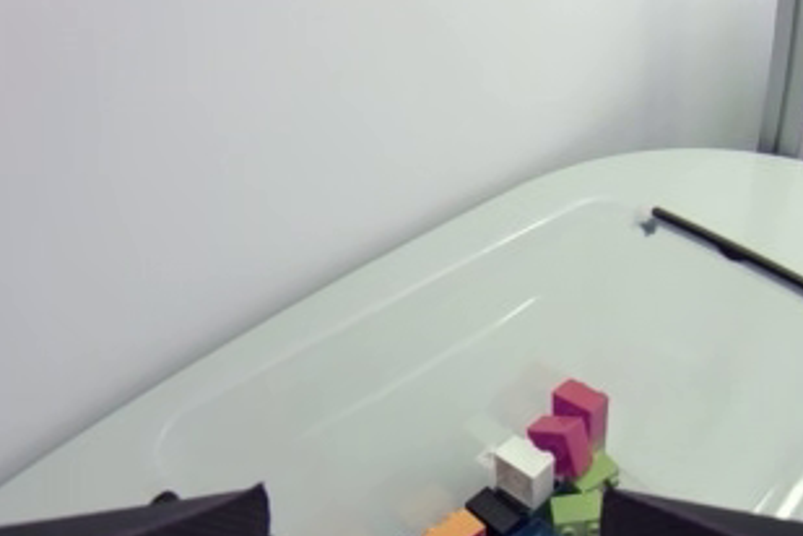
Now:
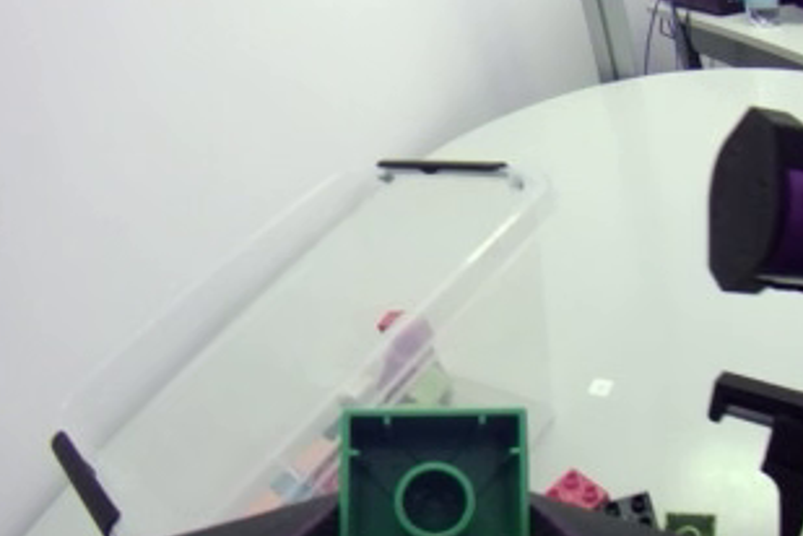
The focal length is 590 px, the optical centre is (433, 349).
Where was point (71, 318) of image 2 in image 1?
[143, 235]
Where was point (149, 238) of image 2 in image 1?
[265, 165]
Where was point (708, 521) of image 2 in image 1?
out of view
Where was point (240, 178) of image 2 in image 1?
[386, 127]
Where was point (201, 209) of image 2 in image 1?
[333, 149]
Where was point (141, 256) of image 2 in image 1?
[249, 184]
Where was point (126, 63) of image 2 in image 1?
out of view
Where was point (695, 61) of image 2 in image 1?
out of view
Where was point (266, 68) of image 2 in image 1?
[451, 14]
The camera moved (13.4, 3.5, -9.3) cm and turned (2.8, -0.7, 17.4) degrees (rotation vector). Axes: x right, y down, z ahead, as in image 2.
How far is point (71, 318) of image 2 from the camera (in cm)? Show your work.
In image 1: (143, 235)
Lens distortion: too large to triangulate
Depth by eye ≈ 54.5 cm
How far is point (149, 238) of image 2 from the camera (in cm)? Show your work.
In image 1: (265, 165)
Lens distortion: too large to triangulate
Depth by eye ≈ 60.2 cm
